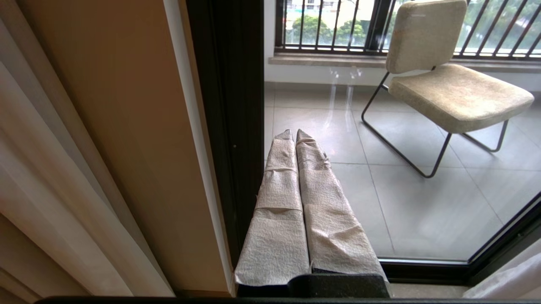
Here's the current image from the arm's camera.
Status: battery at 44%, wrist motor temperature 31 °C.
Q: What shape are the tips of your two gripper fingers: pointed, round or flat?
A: Pointed
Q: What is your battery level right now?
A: It's at 44%.
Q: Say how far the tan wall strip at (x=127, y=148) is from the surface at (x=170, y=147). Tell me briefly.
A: The tan wall strip at (x=127, y=148) and the surface at (x=170, y=147) are 8.4 cm apart.
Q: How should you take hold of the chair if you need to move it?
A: Grip its metal frame firmly.
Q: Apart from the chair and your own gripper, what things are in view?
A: There is a pale curtain, a tan wall, a dark door frame, a tiled floor and a window with dark railings.
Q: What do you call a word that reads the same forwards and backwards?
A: A palindrome
